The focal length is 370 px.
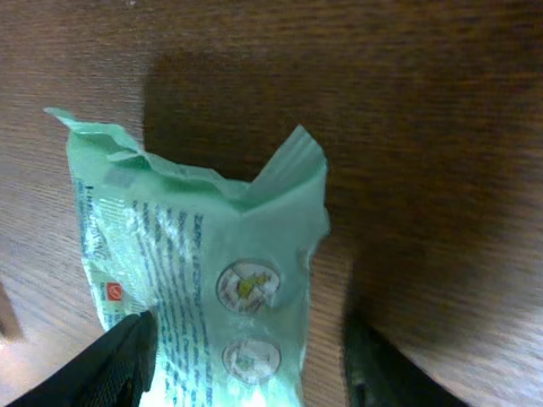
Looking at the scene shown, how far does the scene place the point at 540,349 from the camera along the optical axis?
0.079 metres

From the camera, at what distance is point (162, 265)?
85 mm

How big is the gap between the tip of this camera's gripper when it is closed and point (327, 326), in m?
0.025

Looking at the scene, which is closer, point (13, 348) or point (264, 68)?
point (264, 68)

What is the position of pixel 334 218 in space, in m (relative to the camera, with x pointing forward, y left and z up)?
(0.091, -0.015, -0.004)

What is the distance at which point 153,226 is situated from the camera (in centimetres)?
8.3

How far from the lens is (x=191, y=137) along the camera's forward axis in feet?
0.339

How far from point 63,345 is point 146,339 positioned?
140mm

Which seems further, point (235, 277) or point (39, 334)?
point (39, 334)

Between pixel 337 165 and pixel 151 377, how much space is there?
0.072m

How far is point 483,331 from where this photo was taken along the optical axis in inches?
3.28

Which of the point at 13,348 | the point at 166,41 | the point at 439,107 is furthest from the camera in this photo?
the point at 13,348

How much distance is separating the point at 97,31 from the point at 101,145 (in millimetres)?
40

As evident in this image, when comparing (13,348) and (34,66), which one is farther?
(13,348)

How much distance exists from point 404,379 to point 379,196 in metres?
0.037

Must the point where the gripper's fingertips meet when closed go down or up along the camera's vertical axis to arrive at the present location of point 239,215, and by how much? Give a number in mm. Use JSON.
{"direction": "up", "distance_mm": 32}

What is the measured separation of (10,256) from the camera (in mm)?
190

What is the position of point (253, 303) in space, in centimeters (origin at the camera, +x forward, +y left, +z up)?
(8.2, 0.4, -2.2)

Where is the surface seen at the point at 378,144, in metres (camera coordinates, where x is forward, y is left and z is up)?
(0.080, -0.023, 0.013)

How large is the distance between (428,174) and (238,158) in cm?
4.6

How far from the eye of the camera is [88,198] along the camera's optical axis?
9.4 cm

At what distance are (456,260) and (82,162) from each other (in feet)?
0.306

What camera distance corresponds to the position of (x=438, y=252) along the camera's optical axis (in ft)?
0.269

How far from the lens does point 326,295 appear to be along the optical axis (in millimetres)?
100

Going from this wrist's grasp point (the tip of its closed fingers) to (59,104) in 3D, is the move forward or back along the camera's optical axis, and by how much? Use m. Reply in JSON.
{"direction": "forward", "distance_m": 0.032}

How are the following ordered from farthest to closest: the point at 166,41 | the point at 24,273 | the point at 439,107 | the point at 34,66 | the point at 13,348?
1. the point at 13,348
2. the point at 24,273
3. the point at 34,66
4. the point at 166,41
5. the point at 439,107

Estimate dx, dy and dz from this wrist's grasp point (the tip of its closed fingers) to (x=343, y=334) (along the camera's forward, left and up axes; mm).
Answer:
(5, -27, 0)
